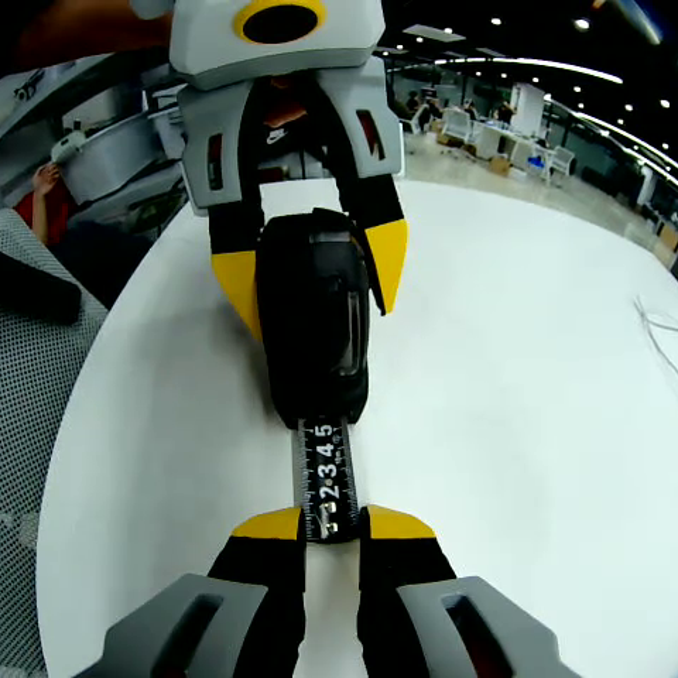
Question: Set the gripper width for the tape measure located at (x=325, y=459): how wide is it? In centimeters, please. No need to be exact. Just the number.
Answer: 2

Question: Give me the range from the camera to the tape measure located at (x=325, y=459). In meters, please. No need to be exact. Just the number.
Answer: 0.13

